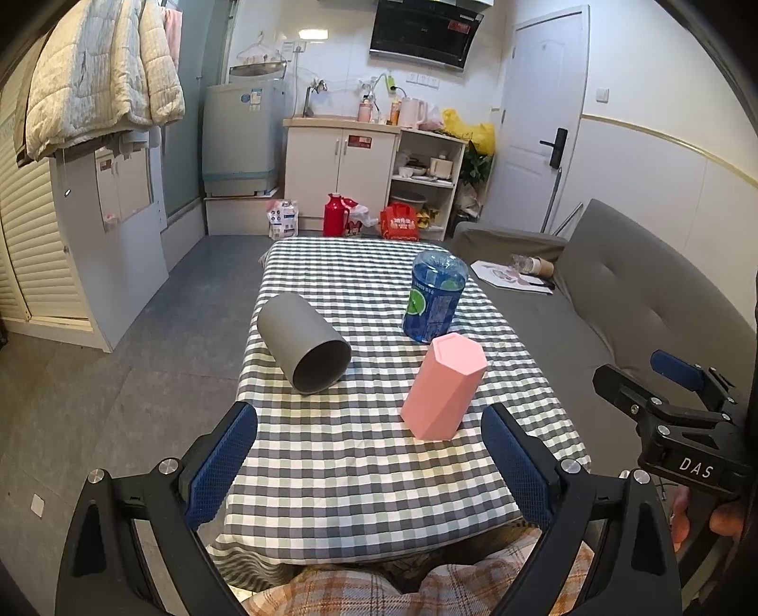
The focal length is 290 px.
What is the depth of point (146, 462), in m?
0.594
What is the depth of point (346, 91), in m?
1.662
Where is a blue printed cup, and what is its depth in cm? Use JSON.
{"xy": [435, 298], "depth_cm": 34.4}
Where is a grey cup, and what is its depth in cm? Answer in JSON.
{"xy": [303, 342], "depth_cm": 27.0}
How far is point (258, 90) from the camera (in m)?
1.234
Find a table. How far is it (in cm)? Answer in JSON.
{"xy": [379, 474], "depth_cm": 24.1}
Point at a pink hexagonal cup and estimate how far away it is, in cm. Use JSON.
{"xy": [443, 386], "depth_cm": 23.6}
